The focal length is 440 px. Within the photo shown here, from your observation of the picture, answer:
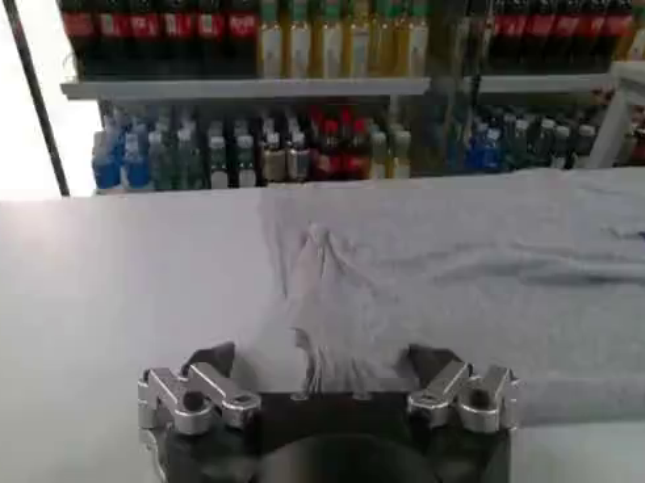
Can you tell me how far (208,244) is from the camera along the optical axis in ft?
1.012

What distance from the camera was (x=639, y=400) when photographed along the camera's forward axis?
0.704 feet

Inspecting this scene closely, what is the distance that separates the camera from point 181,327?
23.7 cm

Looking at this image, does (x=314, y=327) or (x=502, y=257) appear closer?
(x=314, y=327)

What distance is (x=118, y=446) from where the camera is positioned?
17.5 cm

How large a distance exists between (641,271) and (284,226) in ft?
0.820

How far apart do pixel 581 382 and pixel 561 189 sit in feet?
0.806

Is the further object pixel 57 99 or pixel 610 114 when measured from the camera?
pixel 57 99

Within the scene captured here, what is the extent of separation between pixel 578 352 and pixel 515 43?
113.2 centimetres

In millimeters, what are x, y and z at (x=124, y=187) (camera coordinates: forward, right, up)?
(1108, -521, 143)

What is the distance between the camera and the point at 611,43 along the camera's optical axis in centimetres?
119.7

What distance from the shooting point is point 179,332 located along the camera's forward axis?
0.234 metres

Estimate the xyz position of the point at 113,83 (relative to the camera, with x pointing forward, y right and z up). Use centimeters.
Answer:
(96.8, -48.0, 36.3)

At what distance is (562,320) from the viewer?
26.1cm

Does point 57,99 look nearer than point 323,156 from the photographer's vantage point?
No

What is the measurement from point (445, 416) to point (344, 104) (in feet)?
3.961

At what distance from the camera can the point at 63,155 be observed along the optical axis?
165.6 cm

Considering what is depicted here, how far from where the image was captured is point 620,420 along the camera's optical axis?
0.205 m

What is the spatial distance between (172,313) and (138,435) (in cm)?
7.9

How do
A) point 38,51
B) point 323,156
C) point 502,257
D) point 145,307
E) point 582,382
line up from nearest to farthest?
1. point 582,382
2. point 145,307
3. point 502,257
4. point 323,156
5. point 38,51

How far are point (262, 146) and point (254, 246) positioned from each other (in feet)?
2.913

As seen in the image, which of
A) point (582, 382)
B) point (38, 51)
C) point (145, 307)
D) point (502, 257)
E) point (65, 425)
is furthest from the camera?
point (38, 51)

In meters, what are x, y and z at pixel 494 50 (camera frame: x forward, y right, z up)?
(1.154, 0.444, 0.496)
